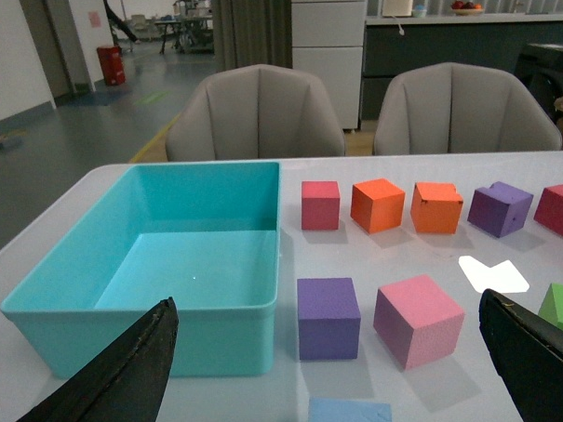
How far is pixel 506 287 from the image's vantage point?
1.531 feet

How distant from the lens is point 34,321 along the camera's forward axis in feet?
1.032

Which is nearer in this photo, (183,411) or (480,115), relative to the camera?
(183,411)

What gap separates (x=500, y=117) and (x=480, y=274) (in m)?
0.698

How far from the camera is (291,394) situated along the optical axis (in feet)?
1.143

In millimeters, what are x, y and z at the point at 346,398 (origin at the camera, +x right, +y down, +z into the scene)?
(61, 175, 342)

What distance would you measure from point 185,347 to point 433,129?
37.04 inches

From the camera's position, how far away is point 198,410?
33.7 cm

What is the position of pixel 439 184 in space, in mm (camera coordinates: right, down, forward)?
(250, -42, 584)

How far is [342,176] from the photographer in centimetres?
77.7

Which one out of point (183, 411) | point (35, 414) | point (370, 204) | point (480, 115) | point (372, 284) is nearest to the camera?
point (35, 414)

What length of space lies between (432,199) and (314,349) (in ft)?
0.993

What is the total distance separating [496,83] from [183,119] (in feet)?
2.821

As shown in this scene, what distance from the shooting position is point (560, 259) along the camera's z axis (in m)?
0.510

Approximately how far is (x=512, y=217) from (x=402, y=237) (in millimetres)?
160

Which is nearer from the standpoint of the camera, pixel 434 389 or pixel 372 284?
pixel 434 389

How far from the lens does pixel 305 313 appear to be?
35.1cm

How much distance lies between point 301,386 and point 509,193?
42.5cm

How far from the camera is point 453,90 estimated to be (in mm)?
1034

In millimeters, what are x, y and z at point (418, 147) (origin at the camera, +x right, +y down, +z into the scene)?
(386, -179, 1043)

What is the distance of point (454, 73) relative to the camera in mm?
1038

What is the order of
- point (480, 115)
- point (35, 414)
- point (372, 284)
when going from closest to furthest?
point (35, 414)
point (372, 284)
point (480, 115)

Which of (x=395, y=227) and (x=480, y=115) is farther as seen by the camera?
(x=480, y=115)
